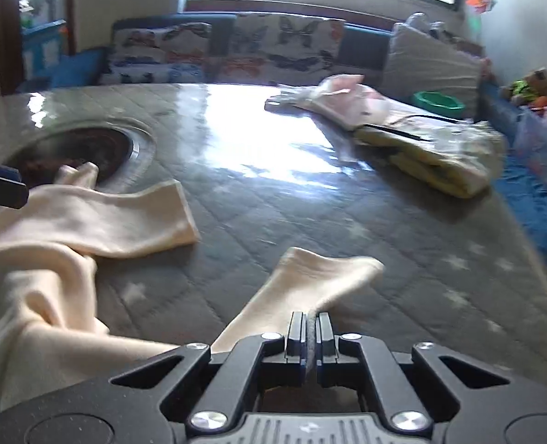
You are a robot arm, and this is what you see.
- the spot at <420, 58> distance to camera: 1.64 m
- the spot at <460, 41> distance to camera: 1.72 m
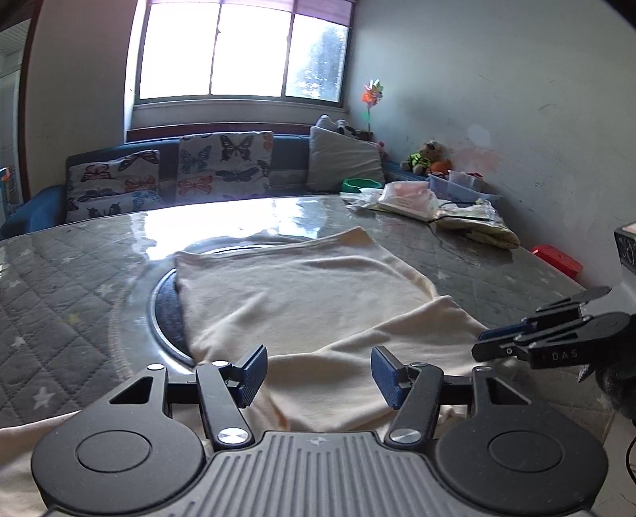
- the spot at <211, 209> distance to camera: 0.54 m
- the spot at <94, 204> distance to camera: 1.21 m
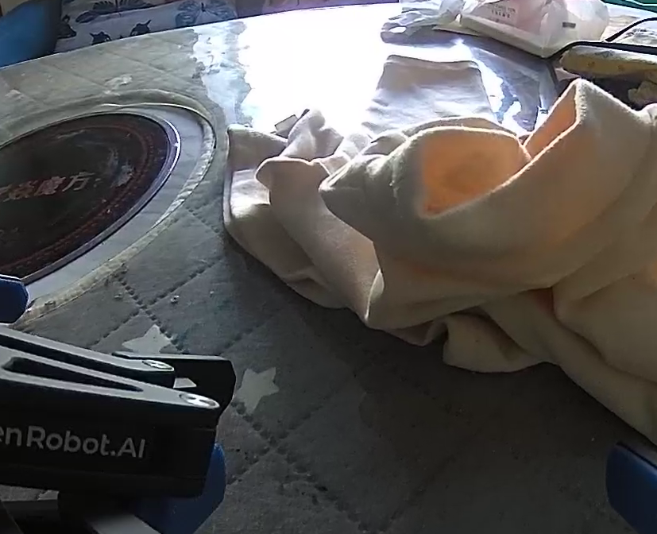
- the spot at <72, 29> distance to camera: 1.66 m
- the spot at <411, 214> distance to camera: 0.16 m
